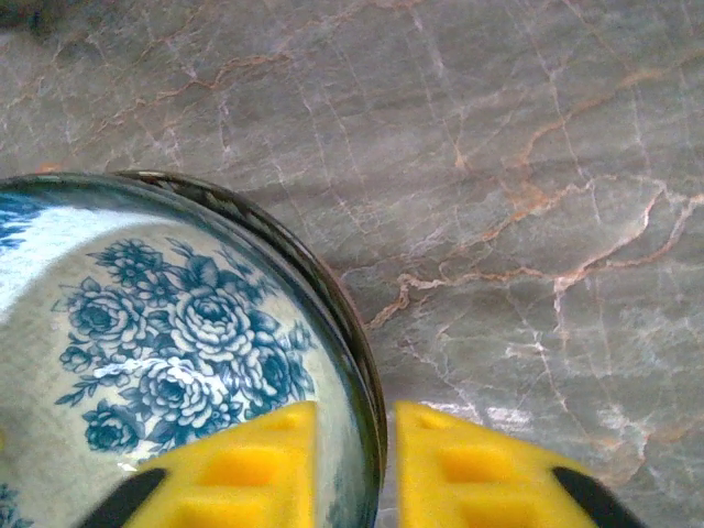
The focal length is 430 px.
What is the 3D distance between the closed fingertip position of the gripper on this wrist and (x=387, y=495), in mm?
77

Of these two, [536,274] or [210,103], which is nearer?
[536,274]

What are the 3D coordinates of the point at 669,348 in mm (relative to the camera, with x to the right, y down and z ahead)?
(91, 26, 124)

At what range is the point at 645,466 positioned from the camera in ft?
0.422

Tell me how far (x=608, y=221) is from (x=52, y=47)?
217mm

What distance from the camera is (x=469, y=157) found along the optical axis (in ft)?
0.439

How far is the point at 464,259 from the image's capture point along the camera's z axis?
0.137 metres

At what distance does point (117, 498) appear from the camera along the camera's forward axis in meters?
0.058

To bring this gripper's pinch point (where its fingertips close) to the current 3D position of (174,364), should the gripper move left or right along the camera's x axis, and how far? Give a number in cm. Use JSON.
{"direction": "left", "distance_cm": 5.8}

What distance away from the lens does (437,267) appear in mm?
140

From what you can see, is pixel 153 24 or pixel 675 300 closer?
pixel 675 300

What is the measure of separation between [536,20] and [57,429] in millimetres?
185

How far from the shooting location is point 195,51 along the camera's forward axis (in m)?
0.156

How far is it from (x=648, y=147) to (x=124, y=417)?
17.5cm

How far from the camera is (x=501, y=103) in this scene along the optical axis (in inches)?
5.11

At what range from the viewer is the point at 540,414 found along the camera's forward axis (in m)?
0.135

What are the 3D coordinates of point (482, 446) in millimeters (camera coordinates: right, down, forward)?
(21, 31, 71)

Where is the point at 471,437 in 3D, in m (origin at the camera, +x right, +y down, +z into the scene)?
(0.020, 0.030, 0.073)

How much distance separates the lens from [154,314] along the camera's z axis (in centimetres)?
13.4

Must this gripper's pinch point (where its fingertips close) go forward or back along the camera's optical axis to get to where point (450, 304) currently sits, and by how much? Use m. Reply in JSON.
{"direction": "forward", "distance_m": 0.046}

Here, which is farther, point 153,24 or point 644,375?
point 153,24

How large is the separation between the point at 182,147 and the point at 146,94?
0.026m

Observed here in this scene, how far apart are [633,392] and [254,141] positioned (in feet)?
0.481

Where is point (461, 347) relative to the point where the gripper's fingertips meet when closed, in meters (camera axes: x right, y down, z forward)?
(0.034, -0.007, 0.047)

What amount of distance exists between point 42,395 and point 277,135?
0.108 m
